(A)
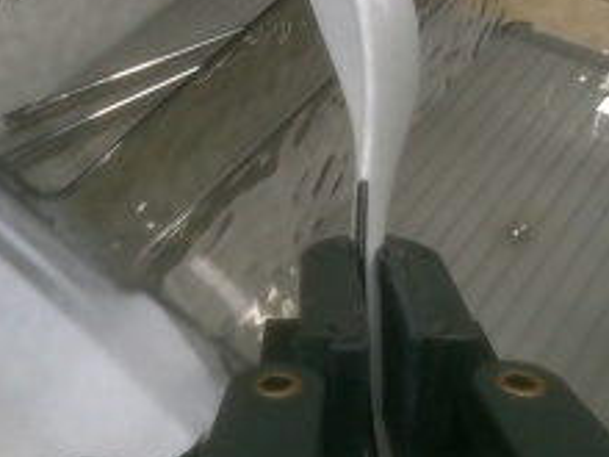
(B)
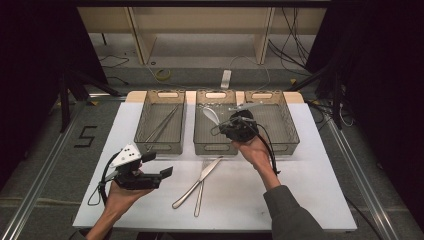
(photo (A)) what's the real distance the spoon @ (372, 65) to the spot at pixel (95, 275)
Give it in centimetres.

approximately 21.7 cm

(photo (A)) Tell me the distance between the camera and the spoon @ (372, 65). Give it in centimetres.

approximately 10.3 cm

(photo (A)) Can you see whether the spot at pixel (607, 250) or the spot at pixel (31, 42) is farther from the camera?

the spot at pixel (31, 42)

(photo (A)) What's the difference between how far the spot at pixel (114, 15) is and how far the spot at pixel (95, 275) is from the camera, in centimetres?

approximately 8.9 cm

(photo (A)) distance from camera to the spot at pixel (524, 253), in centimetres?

approximately 25.8 cm

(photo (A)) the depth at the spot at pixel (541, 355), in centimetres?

approximately 23.1 cm

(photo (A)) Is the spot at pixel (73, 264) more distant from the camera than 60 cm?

no

